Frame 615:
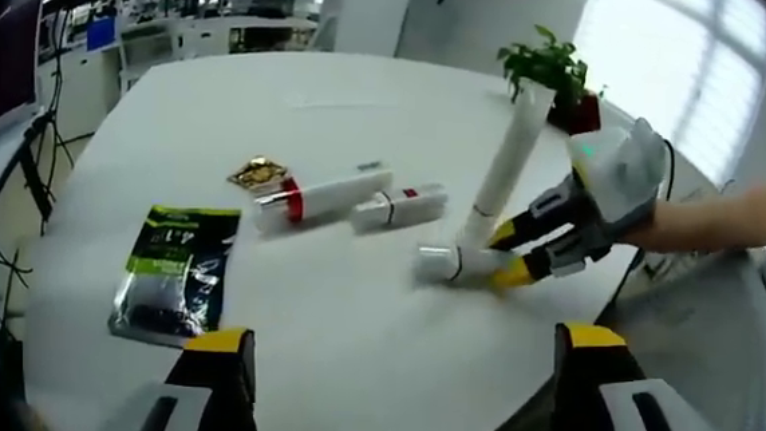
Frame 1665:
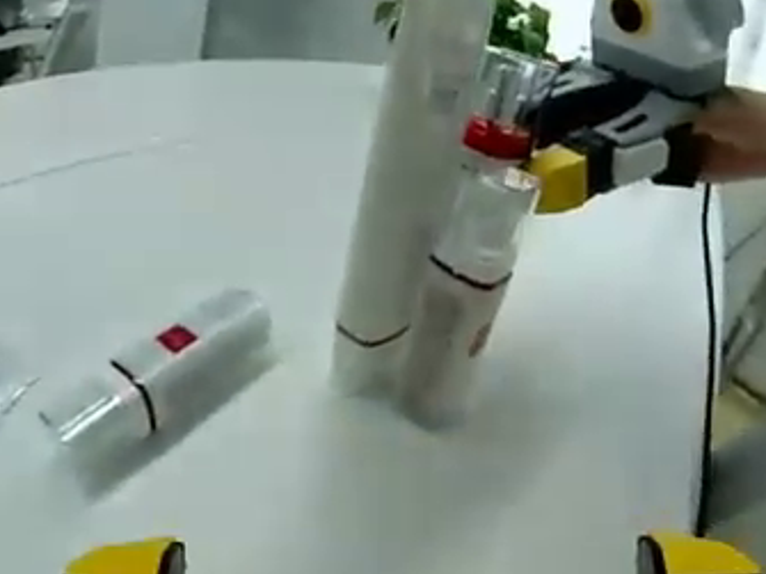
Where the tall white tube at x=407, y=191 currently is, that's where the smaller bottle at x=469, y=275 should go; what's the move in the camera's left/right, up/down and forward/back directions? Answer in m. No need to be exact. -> 0.02 meters to the left, 0.03 meters up, 0.01 meters back
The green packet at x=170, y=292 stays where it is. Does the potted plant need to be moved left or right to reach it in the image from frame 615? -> Left
